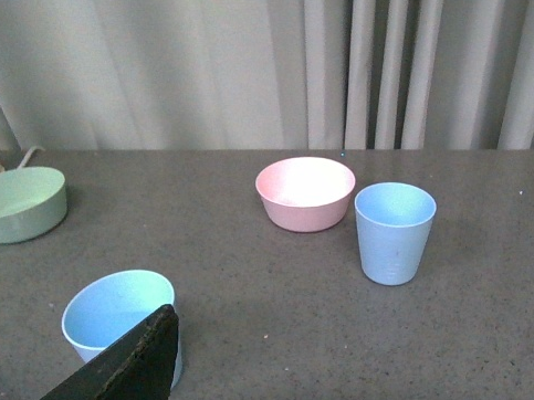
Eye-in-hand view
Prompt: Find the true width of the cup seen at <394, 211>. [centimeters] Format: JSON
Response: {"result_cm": 6.4}

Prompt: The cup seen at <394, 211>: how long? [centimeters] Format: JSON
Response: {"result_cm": 10.4}

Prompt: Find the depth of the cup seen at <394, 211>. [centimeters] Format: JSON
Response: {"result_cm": 46.0}

